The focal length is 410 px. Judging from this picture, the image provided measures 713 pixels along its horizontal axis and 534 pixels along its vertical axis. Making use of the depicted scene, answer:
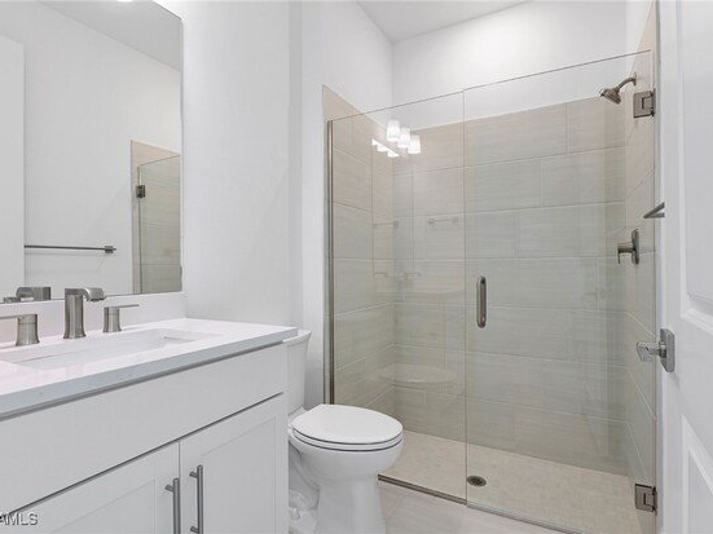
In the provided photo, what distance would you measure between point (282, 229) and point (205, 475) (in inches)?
45.5

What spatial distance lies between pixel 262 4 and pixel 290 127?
58 cm

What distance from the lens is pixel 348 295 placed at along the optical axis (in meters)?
2.20

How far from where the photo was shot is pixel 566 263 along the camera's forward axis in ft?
6.03

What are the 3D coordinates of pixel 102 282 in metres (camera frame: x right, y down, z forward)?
(-0.94, 0.06, 1.54)

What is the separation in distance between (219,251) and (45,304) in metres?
0.73

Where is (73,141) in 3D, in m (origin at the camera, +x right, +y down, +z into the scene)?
(-1.00, -0.44, 1.46)

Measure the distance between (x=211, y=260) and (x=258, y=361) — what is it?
853 millimetres

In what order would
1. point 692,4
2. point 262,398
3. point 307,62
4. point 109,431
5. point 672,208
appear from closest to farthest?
point 692,4 < point 672,208 < point 109,431 < point 262,398 < point 307,62

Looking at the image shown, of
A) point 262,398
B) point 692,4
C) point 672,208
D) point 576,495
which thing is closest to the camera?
point 692,4

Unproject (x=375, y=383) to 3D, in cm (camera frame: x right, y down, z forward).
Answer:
(11, 65, 228)

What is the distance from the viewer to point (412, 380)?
227 cm

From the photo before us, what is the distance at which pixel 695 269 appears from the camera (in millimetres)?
533

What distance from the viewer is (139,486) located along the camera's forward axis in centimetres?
93

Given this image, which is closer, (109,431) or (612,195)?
(109,431)

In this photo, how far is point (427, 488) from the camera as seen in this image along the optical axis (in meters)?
1.93

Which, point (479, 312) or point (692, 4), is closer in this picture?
point (692, 4)

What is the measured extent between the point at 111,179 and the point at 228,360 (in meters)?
0.92

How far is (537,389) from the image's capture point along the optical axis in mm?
1924

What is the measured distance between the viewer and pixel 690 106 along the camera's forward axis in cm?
54

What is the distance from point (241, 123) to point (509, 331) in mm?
1621

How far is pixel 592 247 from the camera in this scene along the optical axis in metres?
1.78

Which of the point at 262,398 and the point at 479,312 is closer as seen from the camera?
the point at 262,398
